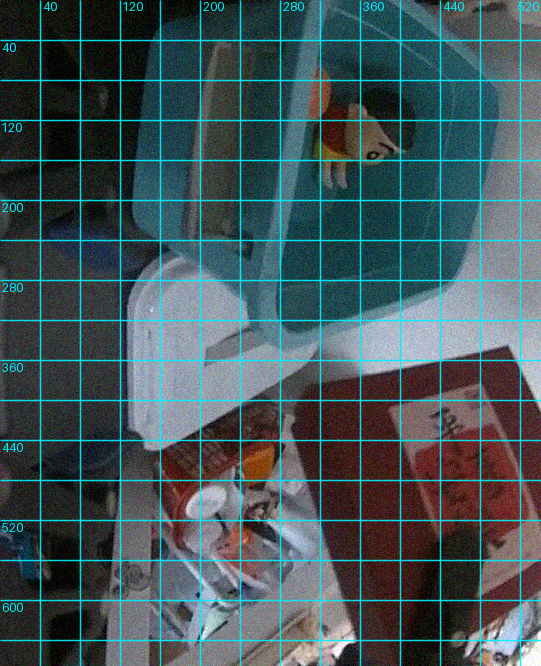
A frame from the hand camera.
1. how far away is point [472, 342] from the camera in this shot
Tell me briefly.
It's about 504 mm away.
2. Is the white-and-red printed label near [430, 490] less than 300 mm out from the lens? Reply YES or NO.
YES
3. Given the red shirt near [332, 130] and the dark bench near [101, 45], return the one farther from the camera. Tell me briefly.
That's the red shirt.
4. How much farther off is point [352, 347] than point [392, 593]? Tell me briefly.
Something like 502 mm.
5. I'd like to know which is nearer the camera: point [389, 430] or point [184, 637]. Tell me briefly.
Point [389, 430] is closer.
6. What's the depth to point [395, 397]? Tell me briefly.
It's roughly 167 mm from the lens.
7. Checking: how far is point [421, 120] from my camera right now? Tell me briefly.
376 mm from the camera.
